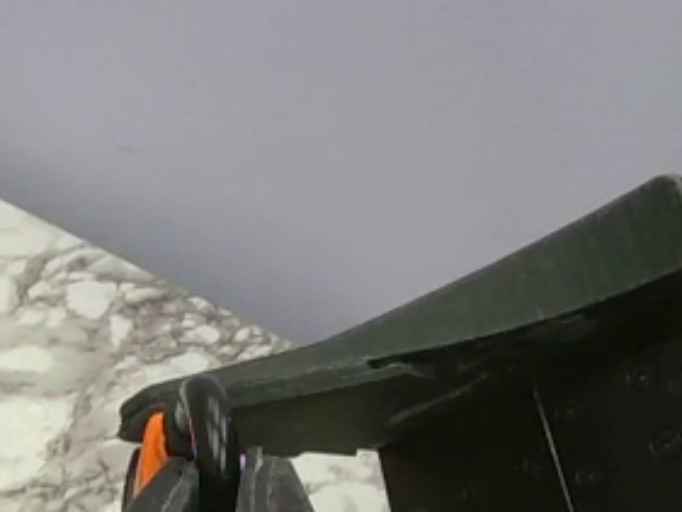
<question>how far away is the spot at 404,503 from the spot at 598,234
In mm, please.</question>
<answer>Roughly 83mm in a straight line.</answer>
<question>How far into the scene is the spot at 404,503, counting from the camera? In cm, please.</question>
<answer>Its depth is about 23.3cm.</answer>
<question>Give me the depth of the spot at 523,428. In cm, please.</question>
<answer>It's roughly 21.6cm from the lens.</answer>
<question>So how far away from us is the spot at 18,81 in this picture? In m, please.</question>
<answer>It's roughly 0.840m from the lens.</answer>
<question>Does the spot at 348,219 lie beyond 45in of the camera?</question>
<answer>no</answer>
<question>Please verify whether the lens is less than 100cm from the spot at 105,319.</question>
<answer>yes</answer>
